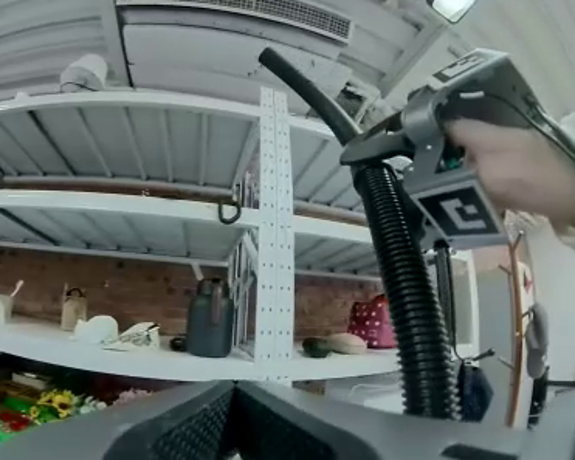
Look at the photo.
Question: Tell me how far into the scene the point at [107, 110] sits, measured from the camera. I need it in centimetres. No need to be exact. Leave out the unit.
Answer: 71

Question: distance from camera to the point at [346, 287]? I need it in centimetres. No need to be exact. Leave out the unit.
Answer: 153

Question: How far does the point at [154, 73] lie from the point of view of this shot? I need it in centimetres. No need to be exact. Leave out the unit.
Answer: 125

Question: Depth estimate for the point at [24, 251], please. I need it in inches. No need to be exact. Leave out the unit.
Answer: 32

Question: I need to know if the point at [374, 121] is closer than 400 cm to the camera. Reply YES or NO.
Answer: YES.

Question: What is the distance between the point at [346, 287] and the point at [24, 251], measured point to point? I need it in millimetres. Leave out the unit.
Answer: 2008

